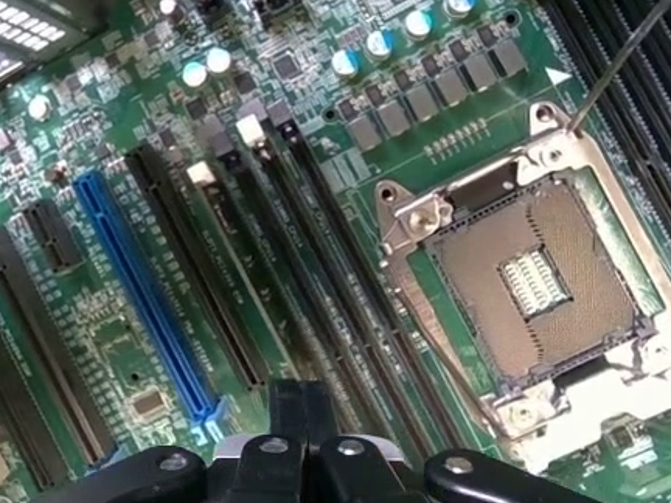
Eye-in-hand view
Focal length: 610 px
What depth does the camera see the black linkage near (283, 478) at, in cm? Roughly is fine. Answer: About 9 cm
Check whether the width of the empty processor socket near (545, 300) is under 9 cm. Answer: Yes
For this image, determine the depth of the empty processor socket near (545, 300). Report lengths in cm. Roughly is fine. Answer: About 20 cm
